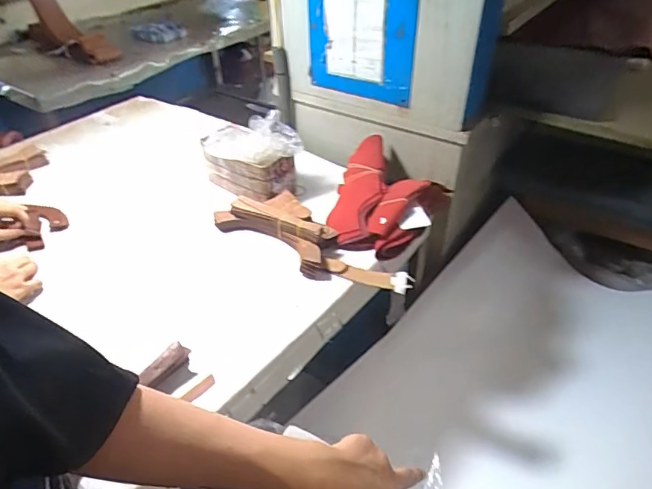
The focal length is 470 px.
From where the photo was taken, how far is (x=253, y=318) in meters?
1.083

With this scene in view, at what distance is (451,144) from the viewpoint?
951 mm

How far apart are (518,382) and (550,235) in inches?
16.62

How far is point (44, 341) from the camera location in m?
0.330

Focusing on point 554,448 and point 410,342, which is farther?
point 410,342

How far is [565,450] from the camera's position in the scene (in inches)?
35.29

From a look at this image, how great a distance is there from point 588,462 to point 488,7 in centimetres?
81.0

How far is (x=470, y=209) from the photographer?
1.156m

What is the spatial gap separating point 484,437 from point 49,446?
875 millimetres

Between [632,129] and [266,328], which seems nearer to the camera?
[632,129]

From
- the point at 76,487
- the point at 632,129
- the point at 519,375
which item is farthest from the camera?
the point at 519,375

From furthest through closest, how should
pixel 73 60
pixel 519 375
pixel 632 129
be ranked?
pixel 73 60 > pixel 519 375 > pixel 632 129

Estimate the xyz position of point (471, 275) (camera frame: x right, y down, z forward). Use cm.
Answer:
(36.6, 7.8, 120.8)

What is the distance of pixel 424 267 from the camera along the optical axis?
1.036 m

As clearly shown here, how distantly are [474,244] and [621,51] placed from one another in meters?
0.526

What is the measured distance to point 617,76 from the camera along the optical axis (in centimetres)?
104.7

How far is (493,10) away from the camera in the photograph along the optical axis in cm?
78.4

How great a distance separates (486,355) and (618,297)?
32.6cm

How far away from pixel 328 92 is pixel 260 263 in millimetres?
421

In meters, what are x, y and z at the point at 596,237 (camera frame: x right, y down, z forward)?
(0.670, -0.018, 1.198)

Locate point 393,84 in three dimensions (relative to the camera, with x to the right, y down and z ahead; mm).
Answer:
(136, -325, 963)

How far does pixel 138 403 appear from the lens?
0.390 metres
